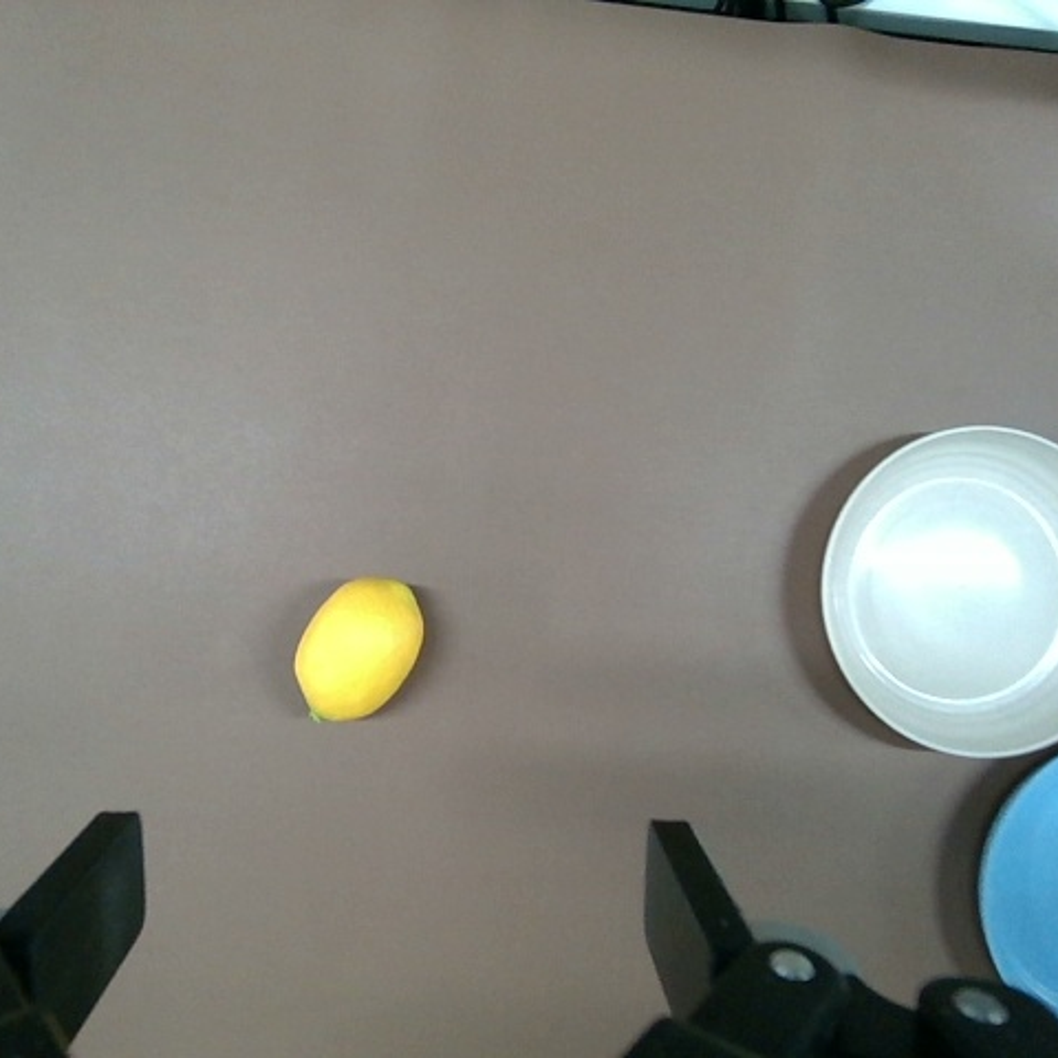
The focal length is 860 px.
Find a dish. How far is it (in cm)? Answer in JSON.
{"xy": [984, 560], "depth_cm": 52.3}
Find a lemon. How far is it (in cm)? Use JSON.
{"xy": [358, 651], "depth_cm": 46.4}
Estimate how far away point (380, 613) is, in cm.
46.8
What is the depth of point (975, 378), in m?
0.533
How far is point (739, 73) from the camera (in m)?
0.533
